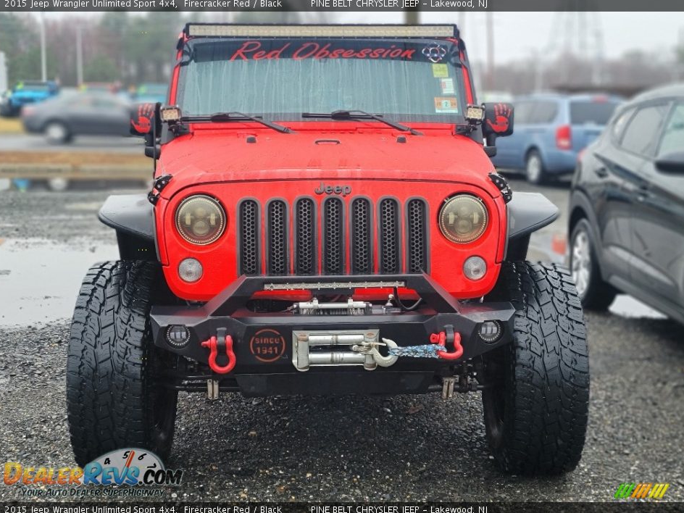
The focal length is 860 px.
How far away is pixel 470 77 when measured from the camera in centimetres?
490

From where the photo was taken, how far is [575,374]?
3604 mm

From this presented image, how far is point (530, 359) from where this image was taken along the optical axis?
141 inches

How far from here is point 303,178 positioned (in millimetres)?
3498

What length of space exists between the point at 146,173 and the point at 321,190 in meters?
5.46

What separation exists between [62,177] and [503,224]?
4947mm

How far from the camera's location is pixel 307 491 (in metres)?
3.70

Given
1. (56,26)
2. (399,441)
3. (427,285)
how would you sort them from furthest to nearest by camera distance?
1. (56,26)
2. (399,441)
3. (427,285)

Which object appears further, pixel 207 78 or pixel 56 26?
pixel 56 26

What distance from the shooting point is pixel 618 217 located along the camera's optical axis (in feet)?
20.7

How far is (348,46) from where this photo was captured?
4.84m

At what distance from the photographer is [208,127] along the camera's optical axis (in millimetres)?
4519

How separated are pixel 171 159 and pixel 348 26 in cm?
146

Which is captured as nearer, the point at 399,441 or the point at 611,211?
the point at 399,441

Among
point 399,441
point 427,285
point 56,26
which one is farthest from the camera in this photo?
point 56,26

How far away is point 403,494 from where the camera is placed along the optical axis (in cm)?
370

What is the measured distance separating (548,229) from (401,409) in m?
6.84

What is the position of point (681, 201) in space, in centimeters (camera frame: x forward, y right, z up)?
(540, 213, 35)

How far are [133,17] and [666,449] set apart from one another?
16.3 feet

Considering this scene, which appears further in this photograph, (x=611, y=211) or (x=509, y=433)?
(x=611, y=211)

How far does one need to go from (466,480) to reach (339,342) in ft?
3.45

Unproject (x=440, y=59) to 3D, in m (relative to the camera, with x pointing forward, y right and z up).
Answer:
(4.85, 0.56, 1.12)

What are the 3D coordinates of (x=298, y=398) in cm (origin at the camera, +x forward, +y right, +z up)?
(481, -25, -80)
